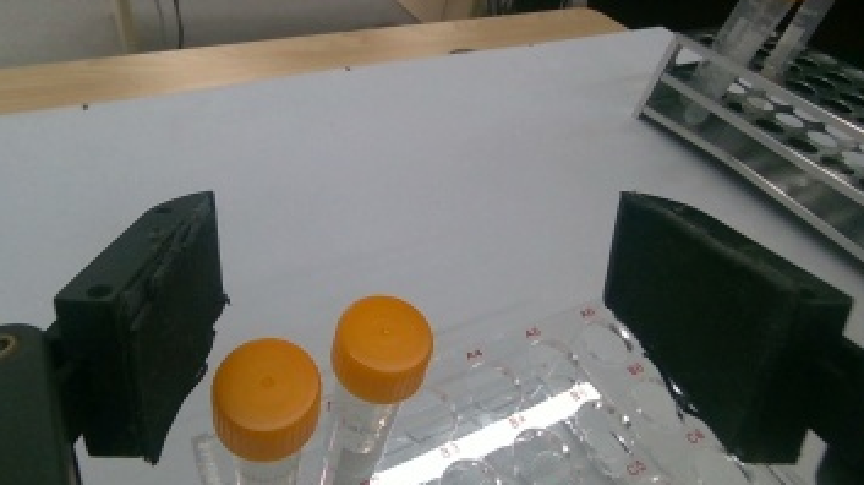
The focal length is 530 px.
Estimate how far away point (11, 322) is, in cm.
23.6
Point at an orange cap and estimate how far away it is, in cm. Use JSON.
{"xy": [268, 378], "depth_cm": 10.2}
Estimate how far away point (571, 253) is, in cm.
31.3
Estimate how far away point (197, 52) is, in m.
0.471
